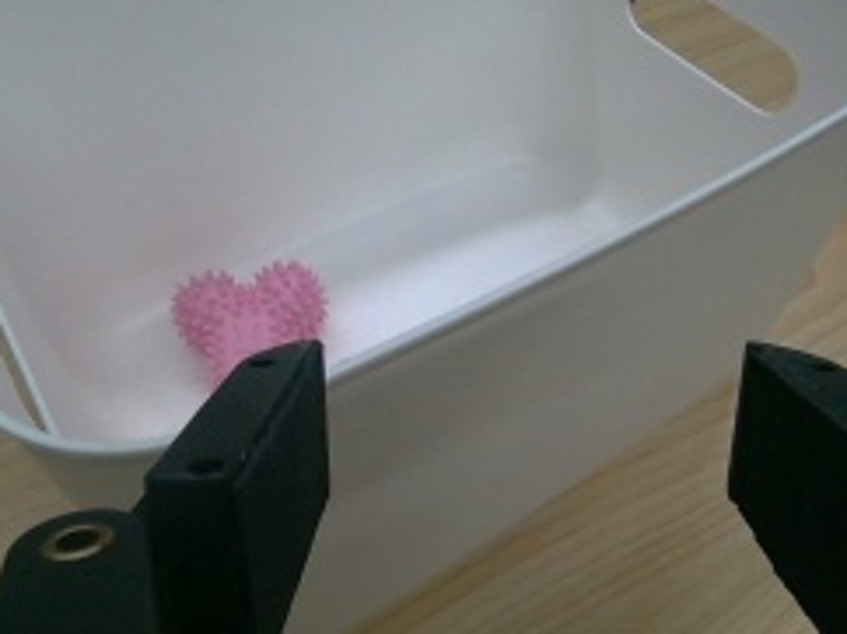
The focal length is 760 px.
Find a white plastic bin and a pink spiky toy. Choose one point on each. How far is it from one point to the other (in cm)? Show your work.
White plastic bin: pixel (558, 369), depth ≈ 17.8 cm
Pink spiky toy: pixel (250, 313), depth ≈ 27.7 cm
Difference across the image ≈ 10.1 cm
Depth difference = 27.7 - 17.8 = 9.9 cm
Straight-line distance = √(difference across the image² + depth difference²) = √(10.1² + 9.9²) = 14.1 cm
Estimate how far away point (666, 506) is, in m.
0.275
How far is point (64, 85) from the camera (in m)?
0.237
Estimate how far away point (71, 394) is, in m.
0.264
